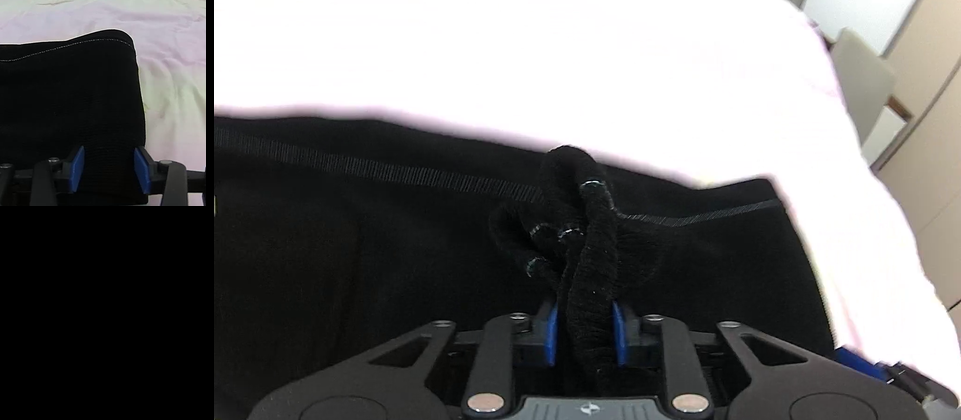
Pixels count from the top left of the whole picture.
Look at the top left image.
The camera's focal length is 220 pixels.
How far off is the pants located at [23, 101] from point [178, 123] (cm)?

About 14.7cm.

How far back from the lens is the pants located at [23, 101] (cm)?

About 19.2cm.

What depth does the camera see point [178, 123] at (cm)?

About 19.9cm.

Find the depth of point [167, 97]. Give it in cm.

About 23.0cm.

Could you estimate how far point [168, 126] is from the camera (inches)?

About 7.9in.

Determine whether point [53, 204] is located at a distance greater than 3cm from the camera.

Yes.

